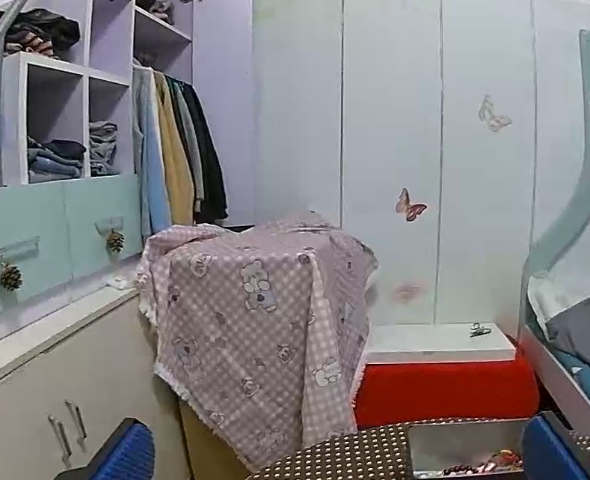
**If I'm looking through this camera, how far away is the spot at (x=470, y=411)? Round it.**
Around 1.52 meters.

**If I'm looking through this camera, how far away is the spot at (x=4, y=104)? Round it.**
Around 0.83 meters.

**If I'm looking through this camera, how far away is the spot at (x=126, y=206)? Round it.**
Around 1.26 meters.

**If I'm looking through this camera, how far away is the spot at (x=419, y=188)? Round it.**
Around 1.78 meters.

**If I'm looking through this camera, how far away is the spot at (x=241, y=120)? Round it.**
Around 1.76 meters.

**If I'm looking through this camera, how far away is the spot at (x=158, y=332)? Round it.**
Around 1.17 meters.

